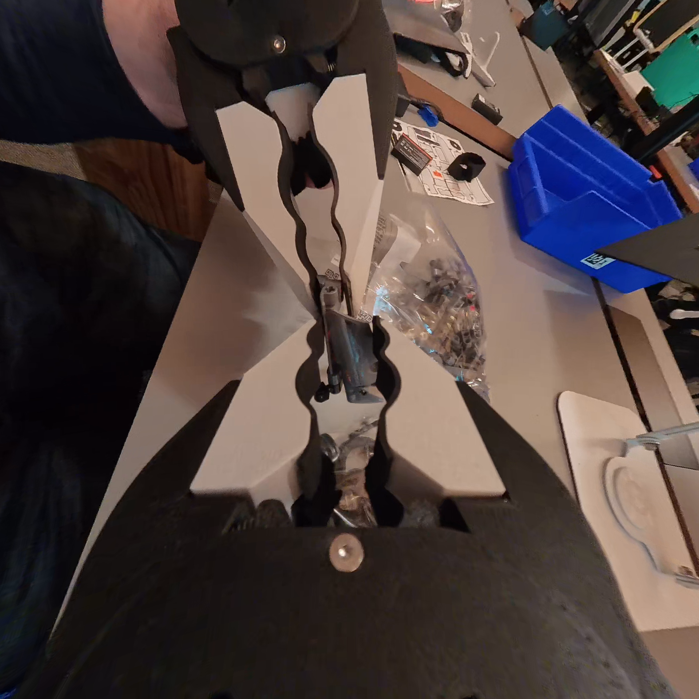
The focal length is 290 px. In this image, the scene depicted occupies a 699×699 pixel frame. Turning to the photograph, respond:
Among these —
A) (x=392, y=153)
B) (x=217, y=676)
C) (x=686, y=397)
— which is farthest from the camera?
(x=686, y=397)

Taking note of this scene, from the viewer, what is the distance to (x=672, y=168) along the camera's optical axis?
1497mm

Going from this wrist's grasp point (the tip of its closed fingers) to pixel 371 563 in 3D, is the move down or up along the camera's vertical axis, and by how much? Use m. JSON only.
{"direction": "down", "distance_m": 0.050}

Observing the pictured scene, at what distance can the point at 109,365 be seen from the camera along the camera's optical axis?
0.337 m

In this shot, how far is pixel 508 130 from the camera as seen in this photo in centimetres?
53.0

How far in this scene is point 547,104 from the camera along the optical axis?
0.700m

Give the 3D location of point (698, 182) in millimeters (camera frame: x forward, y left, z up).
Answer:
(1571, -1867, 896)

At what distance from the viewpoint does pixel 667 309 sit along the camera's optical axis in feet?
4.934

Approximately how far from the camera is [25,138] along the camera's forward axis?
244mm

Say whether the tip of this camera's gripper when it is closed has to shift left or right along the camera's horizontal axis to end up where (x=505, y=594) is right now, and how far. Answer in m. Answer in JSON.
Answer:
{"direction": "right", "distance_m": 0.023}

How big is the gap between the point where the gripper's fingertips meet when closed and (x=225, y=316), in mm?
127

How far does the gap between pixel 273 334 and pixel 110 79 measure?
20.8 centimetres

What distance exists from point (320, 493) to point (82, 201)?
0.396 metres

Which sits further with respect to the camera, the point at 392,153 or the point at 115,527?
the point at 392,153

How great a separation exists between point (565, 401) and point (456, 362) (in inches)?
7.63

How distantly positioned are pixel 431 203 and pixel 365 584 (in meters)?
0.446

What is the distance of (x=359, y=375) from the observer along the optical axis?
5.67 inches

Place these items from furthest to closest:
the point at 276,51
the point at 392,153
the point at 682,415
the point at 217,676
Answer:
the point at 682,415 → the point at 392,153 → the point at 276,51 → the point at 217,676

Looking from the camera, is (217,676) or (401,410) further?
(401,410)

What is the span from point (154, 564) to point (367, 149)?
0.153 m

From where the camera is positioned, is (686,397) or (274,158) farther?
(686,397)

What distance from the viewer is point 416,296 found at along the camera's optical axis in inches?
11.22

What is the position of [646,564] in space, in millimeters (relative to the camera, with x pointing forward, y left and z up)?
(304, -308, -223)

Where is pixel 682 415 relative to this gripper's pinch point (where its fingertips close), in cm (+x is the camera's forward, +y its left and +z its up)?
(30.5, -51.9, -11.8)

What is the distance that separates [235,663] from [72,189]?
459mm

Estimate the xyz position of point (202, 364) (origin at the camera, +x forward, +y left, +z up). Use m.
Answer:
(0.212, 0.106, -0.011)

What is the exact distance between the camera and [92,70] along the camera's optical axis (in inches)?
7.91
